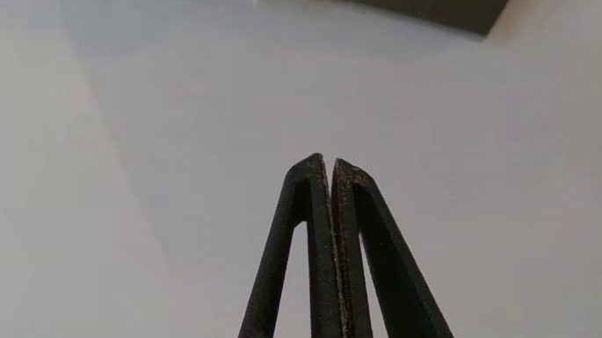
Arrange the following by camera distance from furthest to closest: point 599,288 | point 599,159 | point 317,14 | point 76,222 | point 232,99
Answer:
point 599,288, point 76,222, point 599,159, point 232,99, point 317,14

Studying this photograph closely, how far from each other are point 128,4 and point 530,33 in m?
0.15

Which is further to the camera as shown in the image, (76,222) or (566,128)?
(76,222)

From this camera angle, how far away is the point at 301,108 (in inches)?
10.01

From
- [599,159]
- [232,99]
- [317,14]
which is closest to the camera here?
[317,14]

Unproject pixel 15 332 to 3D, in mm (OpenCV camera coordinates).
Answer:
(-208, 119, 403)

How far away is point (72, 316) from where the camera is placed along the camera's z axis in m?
0.39

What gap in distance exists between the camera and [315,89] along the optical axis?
0.810ft

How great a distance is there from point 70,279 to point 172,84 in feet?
0.58

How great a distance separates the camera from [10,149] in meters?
0.27

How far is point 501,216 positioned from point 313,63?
0.473 feet

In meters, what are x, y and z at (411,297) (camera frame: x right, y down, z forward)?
(0.018, 0.021, 0.094)

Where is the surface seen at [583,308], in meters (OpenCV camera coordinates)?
(0.189, 0.094, 0.384)

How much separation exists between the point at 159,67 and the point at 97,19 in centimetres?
3.0

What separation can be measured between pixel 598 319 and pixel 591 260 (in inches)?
3.04

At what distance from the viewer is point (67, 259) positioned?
338mm

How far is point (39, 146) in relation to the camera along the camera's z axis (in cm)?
27.1

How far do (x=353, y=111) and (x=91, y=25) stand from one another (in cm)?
11.4

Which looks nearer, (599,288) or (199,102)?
(199,102)

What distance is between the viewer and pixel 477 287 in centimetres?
36.4

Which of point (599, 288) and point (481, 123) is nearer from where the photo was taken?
point (481, 123)

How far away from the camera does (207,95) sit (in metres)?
0.25

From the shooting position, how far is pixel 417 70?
0.24 meters
